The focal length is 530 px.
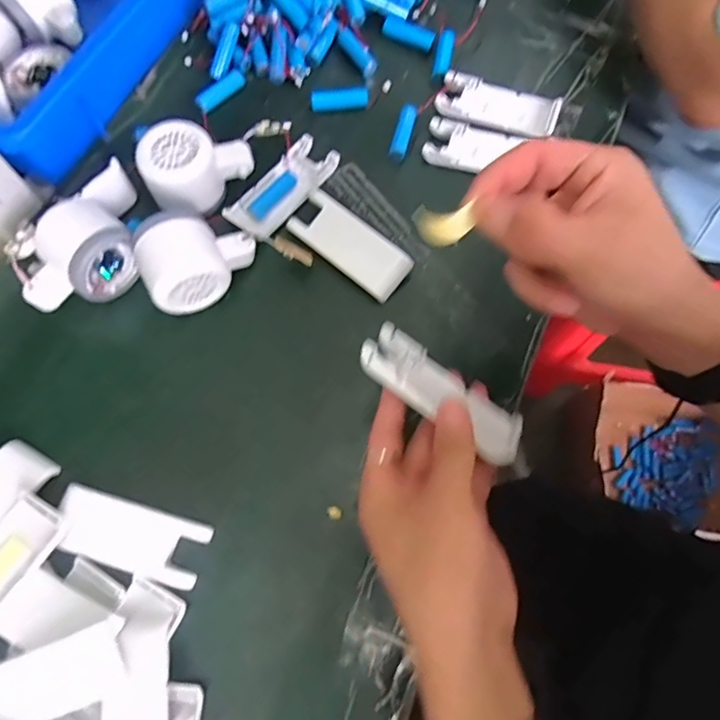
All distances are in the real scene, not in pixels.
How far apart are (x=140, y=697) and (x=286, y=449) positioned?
17.7 centimetres

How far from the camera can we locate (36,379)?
0.386 m

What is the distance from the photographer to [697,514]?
1.101 m

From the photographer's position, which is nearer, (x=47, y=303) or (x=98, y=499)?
(x=98, y=499)

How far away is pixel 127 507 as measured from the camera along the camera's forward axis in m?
0.346

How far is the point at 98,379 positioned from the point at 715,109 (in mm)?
531

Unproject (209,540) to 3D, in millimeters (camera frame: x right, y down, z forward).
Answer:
(-99, 119, 346)

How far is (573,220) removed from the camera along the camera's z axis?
0.785ft

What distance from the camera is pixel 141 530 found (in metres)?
0.342

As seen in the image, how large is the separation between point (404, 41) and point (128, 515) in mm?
476

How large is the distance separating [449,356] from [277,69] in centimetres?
30.6

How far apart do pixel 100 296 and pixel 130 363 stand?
54 millimetres

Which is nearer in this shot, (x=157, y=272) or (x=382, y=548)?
(x=382, y=548)

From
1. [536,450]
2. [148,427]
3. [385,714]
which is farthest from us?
[536,450]

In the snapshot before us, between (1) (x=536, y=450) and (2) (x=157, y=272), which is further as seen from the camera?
(1) (x=536, y=450)

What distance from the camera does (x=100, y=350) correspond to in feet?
1.304

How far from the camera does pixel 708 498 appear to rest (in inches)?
43.03

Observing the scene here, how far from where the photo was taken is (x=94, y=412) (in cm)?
38.1

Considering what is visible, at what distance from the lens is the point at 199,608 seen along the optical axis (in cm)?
33.2

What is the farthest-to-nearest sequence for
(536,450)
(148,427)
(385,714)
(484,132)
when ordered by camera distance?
(536,450)
(484,132)
(148,427)
(385,714)

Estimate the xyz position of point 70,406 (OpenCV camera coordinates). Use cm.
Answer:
(-20.9, 3.3, 38.0)

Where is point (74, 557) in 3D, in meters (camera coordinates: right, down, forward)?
(-0.184, 0.127, 0.338)

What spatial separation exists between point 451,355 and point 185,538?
0.745 ft
